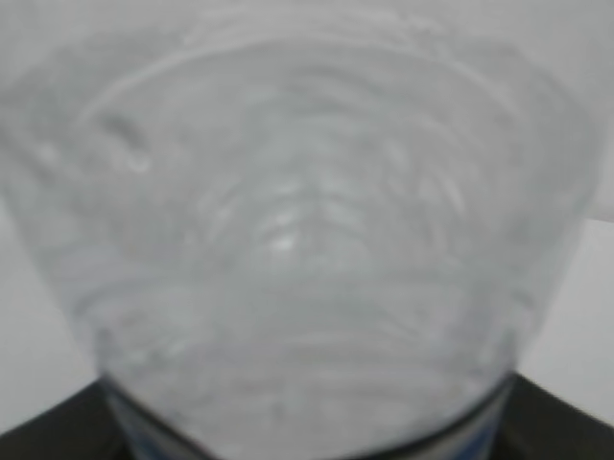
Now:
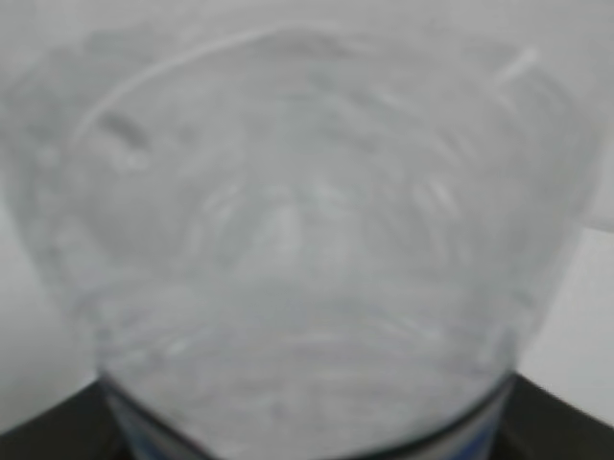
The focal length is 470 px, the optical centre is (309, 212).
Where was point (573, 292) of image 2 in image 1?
[592, 286]
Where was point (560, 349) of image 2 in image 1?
[584, 346]
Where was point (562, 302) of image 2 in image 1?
[582, 296]
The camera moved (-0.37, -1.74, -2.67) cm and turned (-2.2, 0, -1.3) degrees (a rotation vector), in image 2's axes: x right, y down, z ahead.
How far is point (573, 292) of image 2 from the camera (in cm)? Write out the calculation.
Match in image 1: (592, 286)
Lens distortion: small
Without the rotation = (592, 286) rotated by (2.2, 0, 1.3) degrees = (589, 274)
Disparity in y = 274 - 292 = -18 px
Pixels from centre = 274 - 212 = 62 px
Depth = (focal length × move down - pixels from centre × move ahead) / disparity = (470 × (-1.74) - 62 × (-2.67)) / (-18) = (-817.8 - (-165.54)) / (-18) = -652.26 / (-18) = 36.2 cm
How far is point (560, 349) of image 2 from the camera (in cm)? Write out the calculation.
Match in image 1: (584, 346)
Lens distortion: small
Without the rotation = (584, 346) rotated by (2.2, 0, 1.3) degrees = (578, 333)
Disparity in x = 578 - 560 = 18 px
Pixels from centre = 578 - 309 = 269 px
Depth = (focal length × move right - pixels from centre × move ahead) / disparity = (470 × (-0.37) - 269 × (-2.67)) / 18 = (-173.9 - (-718.23)) / 18 = 544.33 / 18 = 30.2 cm
